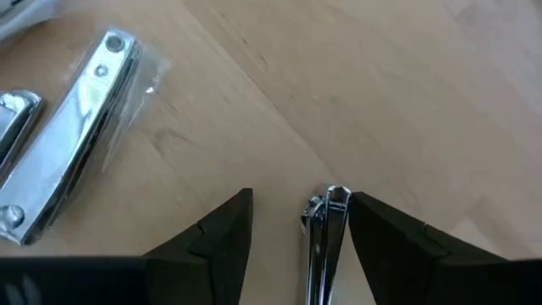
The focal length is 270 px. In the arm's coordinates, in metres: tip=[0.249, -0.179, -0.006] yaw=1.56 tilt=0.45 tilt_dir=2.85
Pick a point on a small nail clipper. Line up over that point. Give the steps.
Small nail clipper: at (326, 233)
Spot straight below the gripper: (298, 202)
Gap right in the image ≈ 0.009 m
Gap up in the image ≈ -0.012 m
Image right, in the arm's axes = (cos(yaw), sin(yaw)) = (cos(1.56), sin(1.56)) = (0.011, 1.000)
Image up, in the arm's axes = (-sin(yaw), cos(yaw)) = (-1.000, 0.011)
Move = gap right · image right + gap up · image up = 0.009 · (0.011, 1.000) + (-0.012) · (-1.000, 0.011) = (0.012, 0.009) m
Goal = tip + move = (0.249, -0.179) + (0.012, 0.009) = (0.261, -0.170) m
Distance to move = √(0.012² + 0.009²) = 0.015 m
Lined up already (within 0.02 m)? 0.015 < 0.02, so yes
